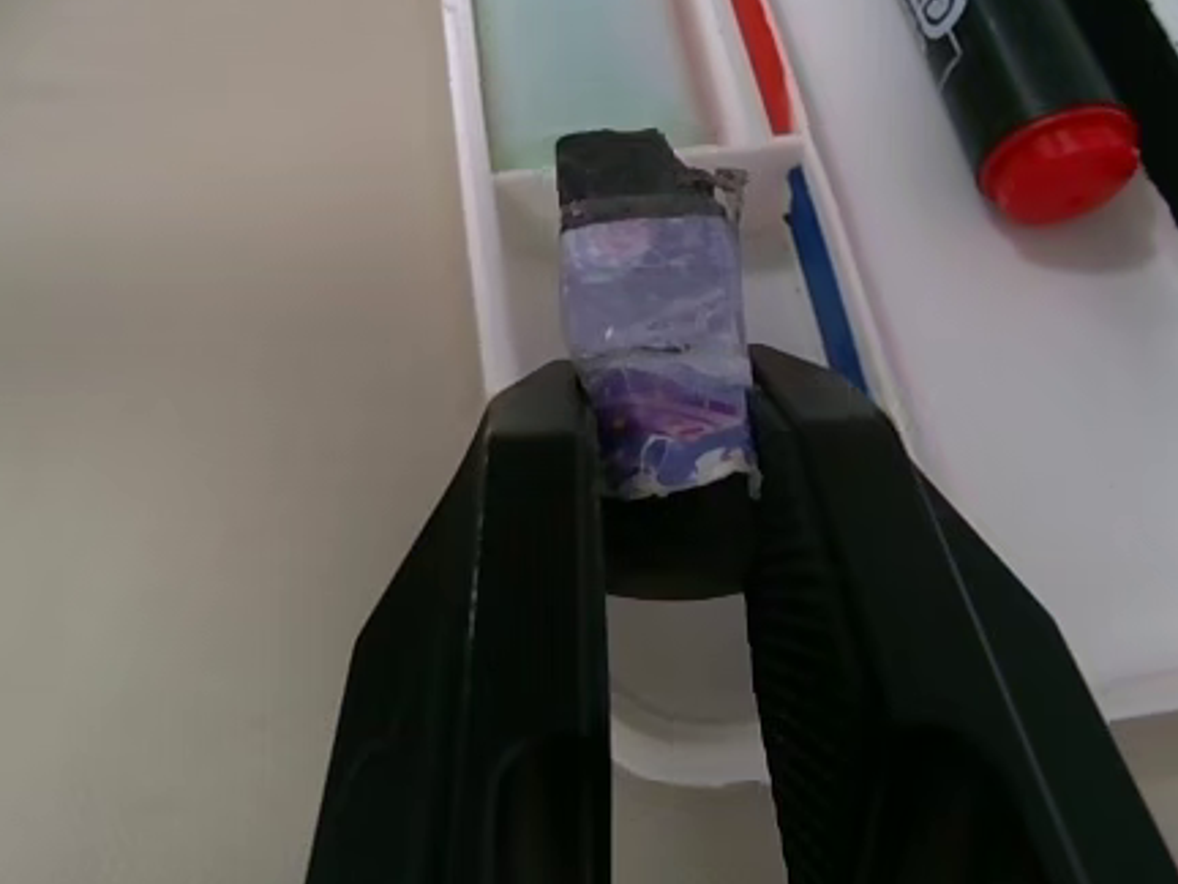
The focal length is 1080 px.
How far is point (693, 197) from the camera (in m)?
0.100
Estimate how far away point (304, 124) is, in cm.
15.5
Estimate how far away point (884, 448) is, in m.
0.077
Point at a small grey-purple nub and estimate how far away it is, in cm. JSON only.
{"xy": [647, 304], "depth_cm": 9.2}
